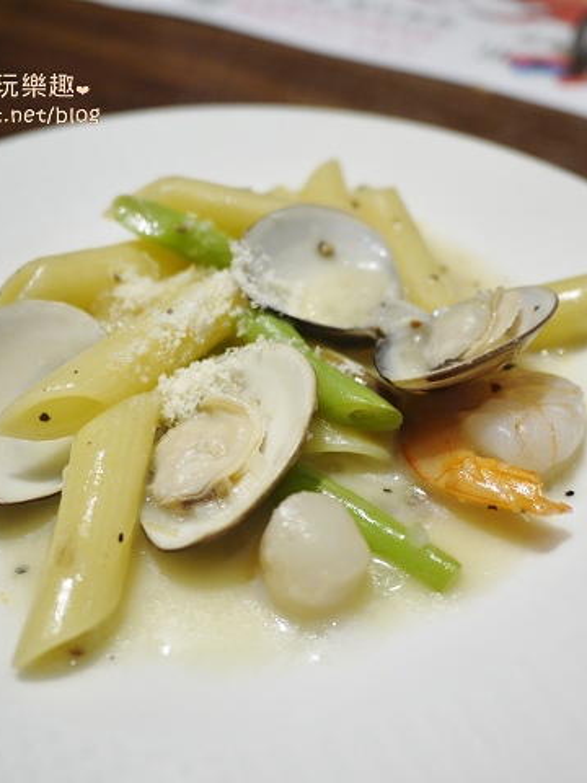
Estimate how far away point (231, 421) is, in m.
0.162
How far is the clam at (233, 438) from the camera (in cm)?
17.0
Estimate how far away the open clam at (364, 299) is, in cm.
19.7
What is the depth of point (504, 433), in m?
0.172
